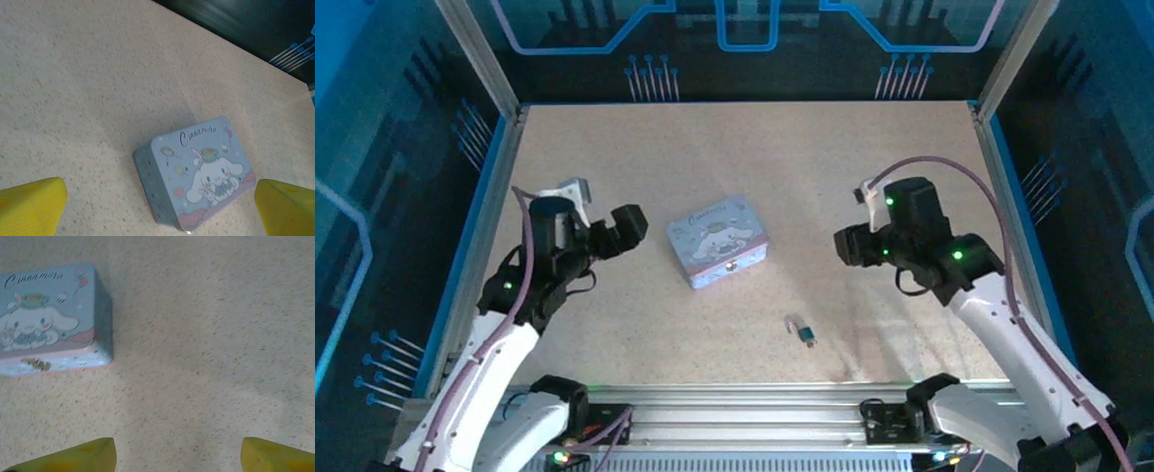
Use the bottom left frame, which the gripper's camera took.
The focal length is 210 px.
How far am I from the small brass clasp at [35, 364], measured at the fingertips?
0.260 m
